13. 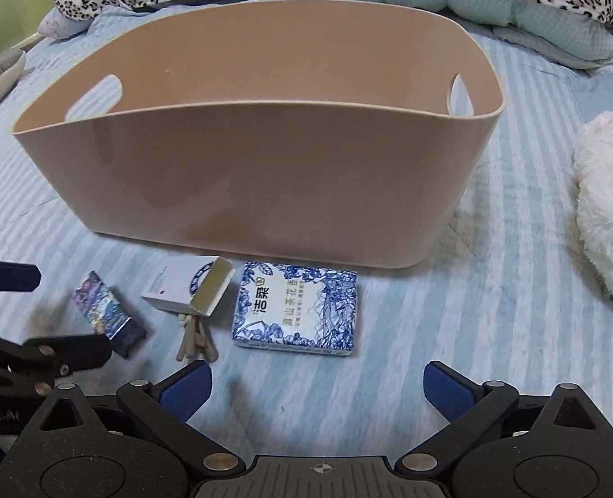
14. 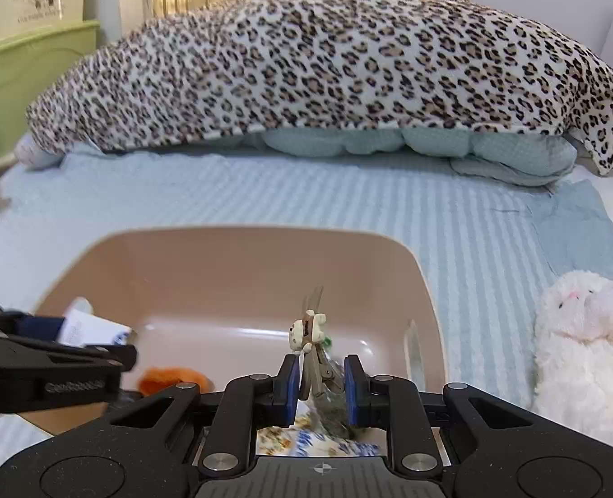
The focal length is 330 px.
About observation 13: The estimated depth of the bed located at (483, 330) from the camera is 17.8 cm.
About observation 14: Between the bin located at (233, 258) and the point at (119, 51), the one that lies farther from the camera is the point at (119, 51).
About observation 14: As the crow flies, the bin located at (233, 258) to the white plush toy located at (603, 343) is 33.3 cm.
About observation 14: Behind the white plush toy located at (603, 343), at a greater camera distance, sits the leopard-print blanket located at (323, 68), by 35.5 cm.
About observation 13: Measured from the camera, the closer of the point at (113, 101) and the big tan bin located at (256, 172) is the big tan bin located at (256, 172).
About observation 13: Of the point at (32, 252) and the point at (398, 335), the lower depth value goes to the point at (398, 335).
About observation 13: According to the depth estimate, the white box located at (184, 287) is 16.5 cm from the camera.
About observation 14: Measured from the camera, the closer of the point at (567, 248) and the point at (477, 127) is the point at (567, 248).
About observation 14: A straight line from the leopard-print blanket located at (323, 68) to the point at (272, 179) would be 22.6 cm long.
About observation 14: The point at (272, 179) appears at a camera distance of 60.0 cm.
